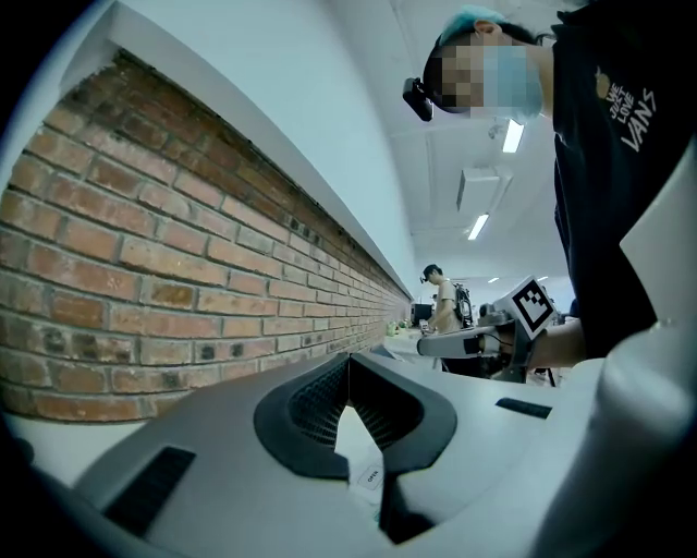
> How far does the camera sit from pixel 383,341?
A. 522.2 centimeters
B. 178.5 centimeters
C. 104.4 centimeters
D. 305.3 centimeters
B
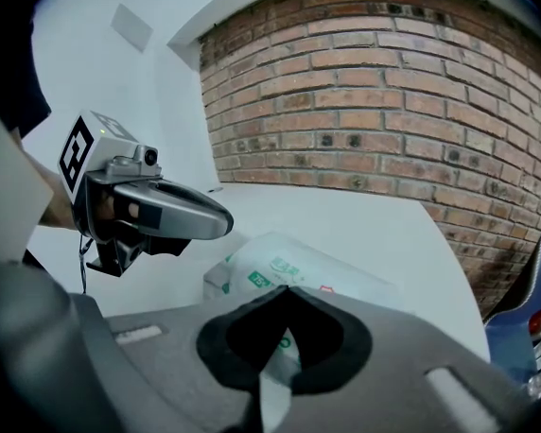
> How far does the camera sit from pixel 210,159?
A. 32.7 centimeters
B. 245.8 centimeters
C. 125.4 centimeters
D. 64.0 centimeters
D
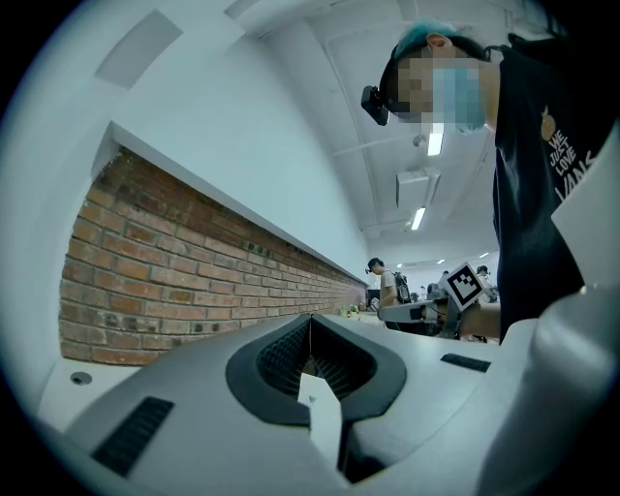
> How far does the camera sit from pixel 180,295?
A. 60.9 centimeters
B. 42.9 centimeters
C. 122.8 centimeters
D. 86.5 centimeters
B
